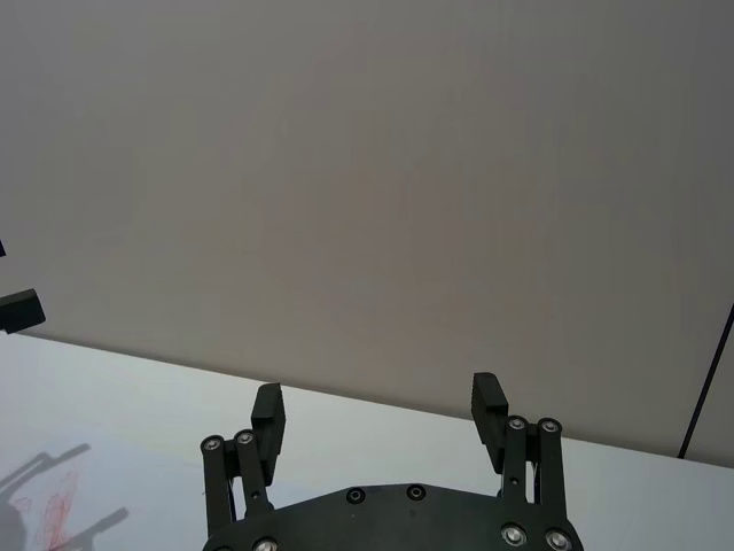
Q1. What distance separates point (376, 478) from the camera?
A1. 350 mm

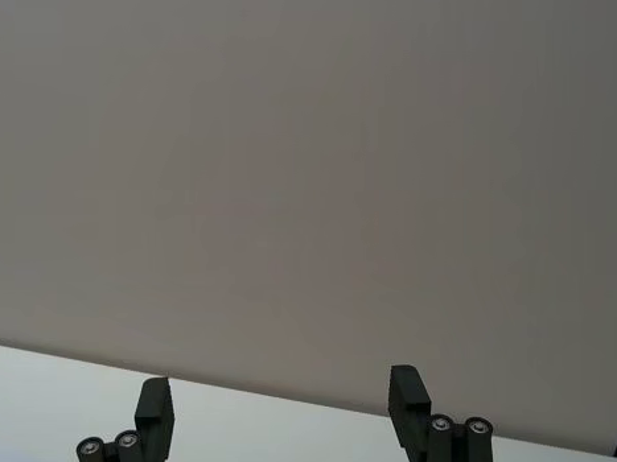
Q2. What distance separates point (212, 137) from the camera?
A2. 393 mm

